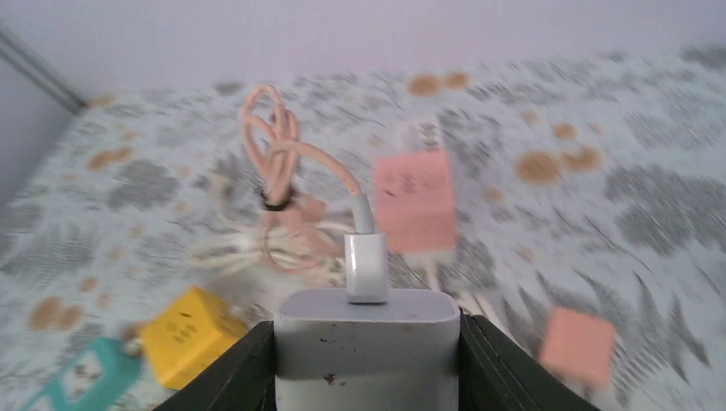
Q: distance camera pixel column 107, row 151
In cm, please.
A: About 56.4 cm from the camera.
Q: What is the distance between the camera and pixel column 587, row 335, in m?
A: 0.253 m or so.
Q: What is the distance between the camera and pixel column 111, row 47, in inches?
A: It's about 21.9 in away.
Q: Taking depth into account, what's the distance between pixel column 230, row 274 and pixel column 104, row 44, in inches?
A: 17.4 in
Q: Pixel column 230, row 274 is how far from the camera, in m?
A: Looks like 0.387 m.
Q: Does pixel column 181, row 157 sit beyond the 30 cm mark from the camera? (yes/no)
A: yes
